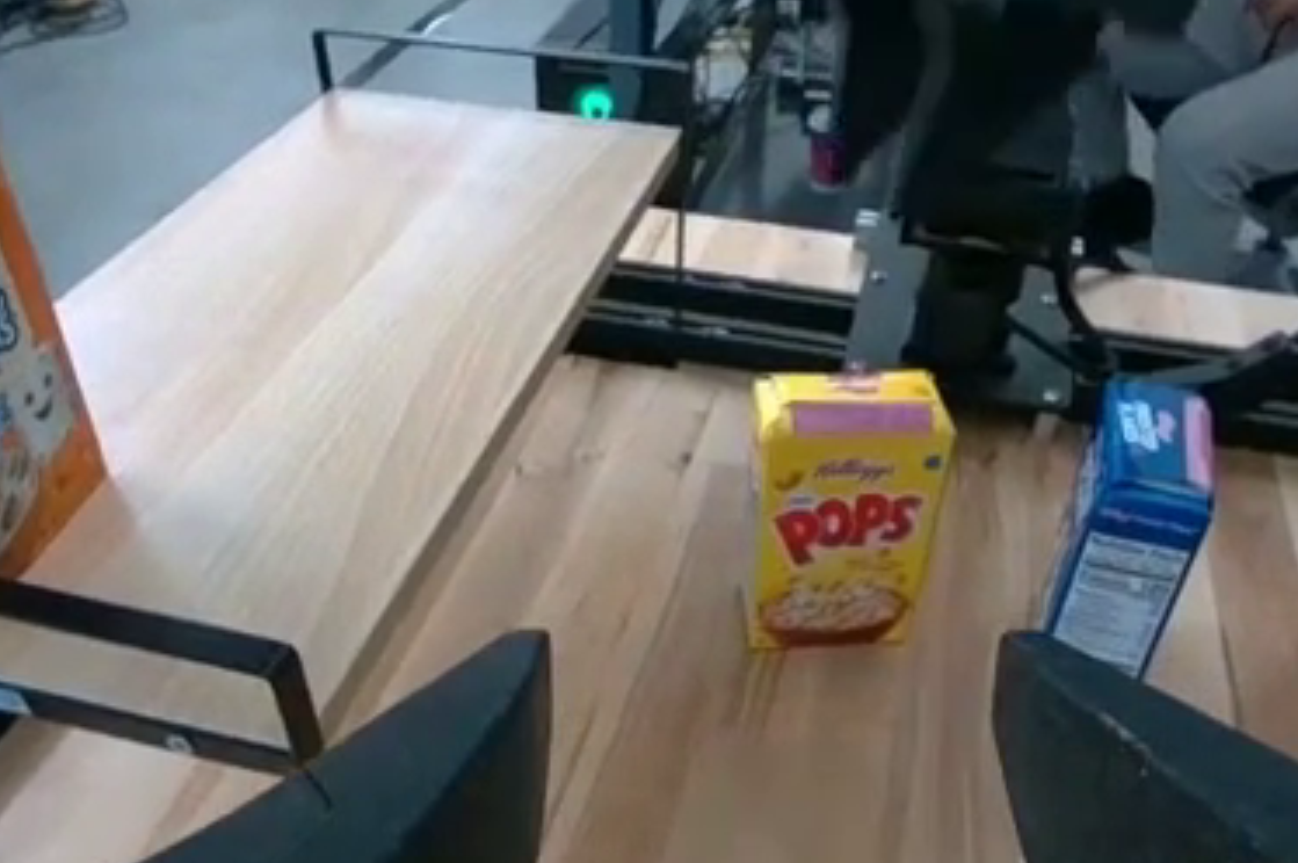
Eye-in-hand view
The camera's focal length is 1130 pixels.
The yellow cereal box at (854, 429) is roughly 7.2 centimetres across.
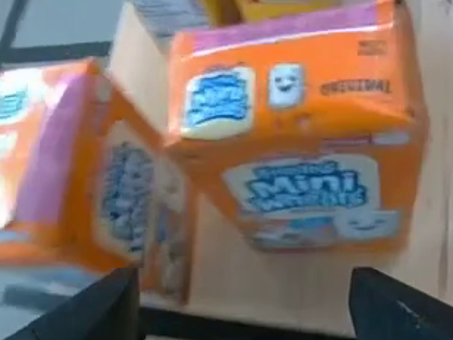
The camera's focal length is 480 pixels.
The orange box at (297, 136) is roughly 7.3 centimetres across.
